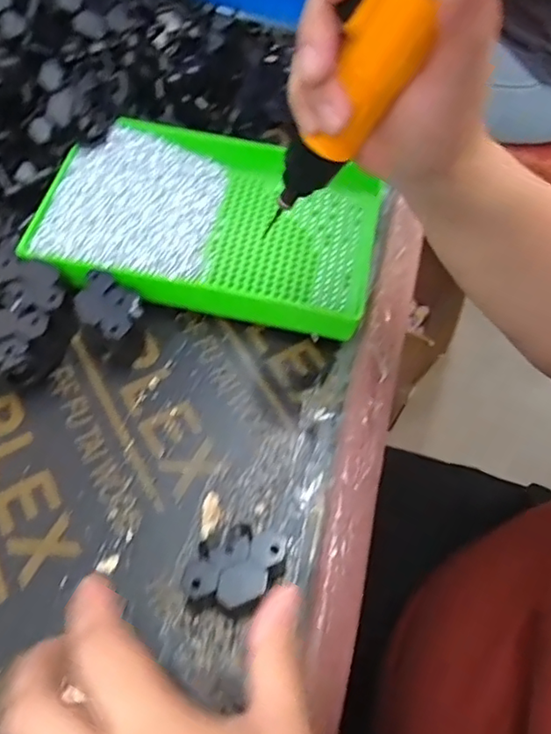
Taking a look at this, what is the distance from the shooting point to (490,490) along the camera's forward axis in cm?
57.4

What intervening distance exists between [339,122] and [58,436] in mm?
264

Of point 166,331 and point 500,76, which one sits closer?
point 166,331

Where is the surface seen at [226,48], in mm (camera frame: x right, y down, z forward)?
(-47, -309, 562)

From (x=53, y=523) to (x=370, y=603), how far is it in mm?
303

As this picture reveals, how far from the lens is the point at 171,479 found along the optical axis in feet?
1.239

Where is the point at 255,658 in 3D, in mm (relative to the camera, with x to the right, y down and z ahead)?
(-8, 118, 243)

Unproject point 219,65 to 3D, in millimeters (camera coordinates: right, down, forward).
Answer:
(-51, -276, 530)

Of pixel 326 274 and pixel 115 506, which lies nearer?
pixel 115 506

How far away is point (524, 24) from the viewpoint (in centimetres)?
81.9

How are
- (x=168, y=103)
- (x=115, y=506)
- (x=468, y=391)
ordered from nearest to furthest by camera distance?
(x=115, y=506)
(x=168, y=103)
(x=468, y=391)

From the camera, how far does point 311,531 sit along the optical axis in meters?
0.366

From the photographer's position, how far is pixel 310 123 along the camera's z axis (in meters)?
0.270

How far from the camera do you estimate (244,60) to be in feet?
1.837

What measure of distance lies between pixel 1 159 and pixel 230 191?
0.176 meters

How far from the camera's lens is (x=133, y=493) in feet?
1.230

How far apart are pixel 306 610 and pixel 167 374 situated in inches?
7.04

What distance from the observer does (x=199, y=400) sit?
405 mm

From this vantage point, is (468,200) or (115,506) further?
(115,506)

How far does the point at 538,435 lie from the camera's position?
1.103 meters

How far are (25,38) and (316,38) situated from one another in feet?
1.023

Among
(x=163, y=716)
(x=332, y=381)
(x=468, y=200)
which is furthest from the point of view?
(x=332, y=381)

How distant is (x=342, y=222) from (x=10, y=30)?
0.285m
